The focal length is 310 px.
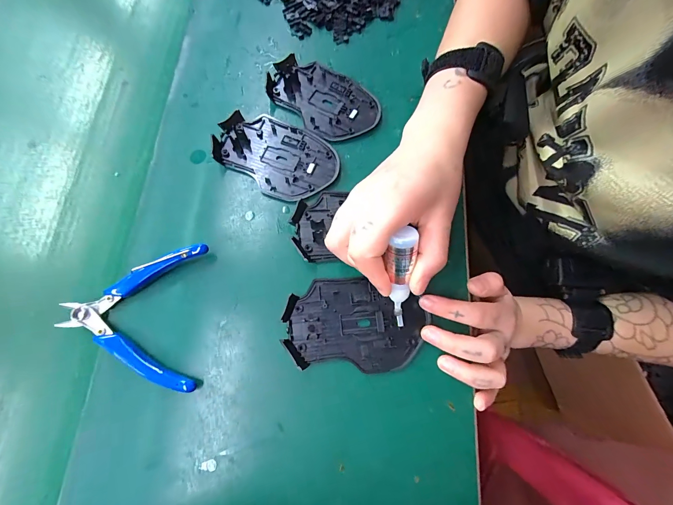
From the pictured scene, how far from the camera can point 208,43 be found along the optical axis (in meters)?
0.330

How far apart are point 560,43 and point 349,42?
199 mm

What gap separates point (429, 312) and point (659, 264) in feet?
0.529

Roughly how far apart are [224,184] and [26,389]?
0.748ft

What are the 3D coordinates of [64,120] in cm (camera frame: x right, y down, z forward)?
(-27.7, -13.4, 31.2)

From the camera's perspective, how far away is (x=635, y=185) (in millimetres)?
208

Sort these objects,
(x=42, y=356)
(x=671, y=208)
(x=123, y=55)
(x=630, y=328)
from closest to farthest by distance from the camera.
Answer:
1. (x=671, y=208)
2. (x=42, y=356)
3. (x=630, y=328)
4. (x=123, y=55)

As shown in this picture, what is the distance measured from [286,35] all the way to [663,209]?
14.37 inches

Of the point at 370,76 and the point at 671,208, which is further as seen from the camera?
the point at 370,76

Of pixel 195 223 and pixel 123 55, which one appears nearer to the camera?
pixel 195 223

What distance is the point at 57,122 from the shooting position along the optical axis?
310 mm

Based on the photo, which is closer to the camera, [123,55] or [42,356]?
[42,356]

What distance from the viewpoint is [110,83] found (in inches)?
12.75

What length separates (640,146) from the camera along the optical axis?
0.201 metres

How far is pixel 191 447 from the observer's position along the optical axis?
8.87 inches

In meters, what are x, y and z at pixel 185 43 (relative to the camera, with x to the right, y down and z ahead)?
(-0.165, -0.228, 0.333)

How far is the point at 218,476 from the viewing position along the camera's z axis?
22.2cm

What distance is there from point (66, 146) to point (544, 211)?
479mm

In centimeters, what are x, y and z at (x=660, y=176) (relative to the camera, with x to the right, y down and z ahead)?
(20.7, -4.9, 19.6)

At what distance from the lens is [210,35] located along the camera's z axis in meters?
0.336

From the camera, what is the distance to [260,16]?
345 mm

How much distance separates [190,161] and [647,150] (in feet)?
1.159

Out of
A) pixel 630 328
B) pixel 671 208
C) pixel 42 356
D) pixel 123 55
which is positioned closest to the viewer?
pixel 671 208
